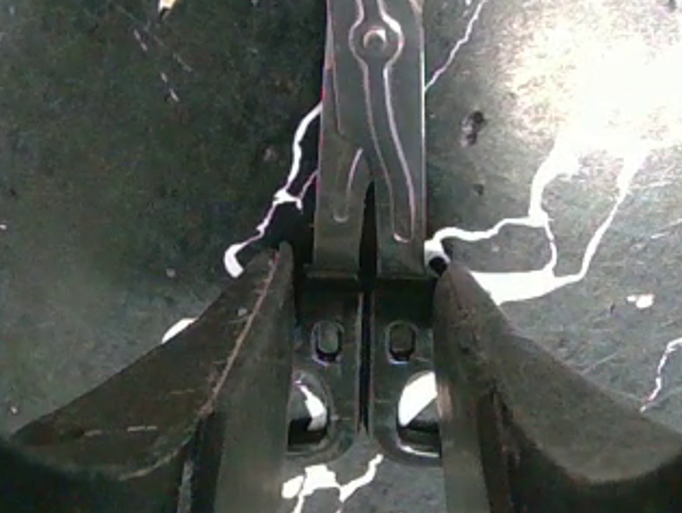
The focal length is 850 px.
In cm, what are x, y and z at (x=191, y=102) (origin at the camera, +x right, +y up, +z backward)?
(-2.3, 2.4, -13.3)

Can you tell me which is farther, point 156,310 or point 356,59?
point 156,310

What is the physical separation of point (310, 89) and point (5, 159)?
0.171 feet

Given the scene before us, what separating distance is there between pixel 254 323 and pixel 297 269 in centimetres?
4.0

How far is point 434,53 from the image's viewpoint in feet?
0.416

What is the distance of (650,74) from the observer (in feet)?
0.419

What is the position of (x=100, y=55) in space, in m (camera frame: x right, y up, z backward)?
(-0.037, 0.031, -0.129)

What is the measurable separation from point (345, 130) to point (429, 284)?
0.109 ft

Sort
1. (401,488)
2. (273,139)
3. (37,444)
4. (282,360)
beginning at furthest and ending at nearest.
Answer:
(401,488) → (273,139) → (282,360) → (37,444)

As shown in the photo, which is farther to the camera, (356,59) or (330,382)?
(330,382)

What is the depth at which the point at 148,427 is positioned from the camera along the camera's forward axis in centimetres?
8.0

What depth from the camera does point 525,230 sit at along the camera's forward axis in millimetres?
145

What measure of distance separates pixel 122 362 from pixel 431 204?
0.222 feet

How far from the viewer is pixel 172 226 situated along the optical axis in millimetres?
147

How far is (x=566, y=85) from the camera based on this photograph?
129mm

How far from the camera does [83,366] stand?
0.547ft

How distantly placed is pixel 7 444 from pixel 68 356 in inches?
5.09

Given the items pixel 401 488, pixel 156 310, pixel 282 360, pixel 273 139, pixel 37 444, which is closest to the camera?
pixel 37 444

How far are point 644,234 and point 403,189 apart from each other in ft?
0.143

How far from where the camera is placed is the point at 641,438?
7.4cm

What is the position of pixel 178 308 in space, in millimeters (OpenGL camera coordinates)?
(-29, -9, -157)

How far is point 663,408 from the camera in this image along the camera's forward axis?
0.169m
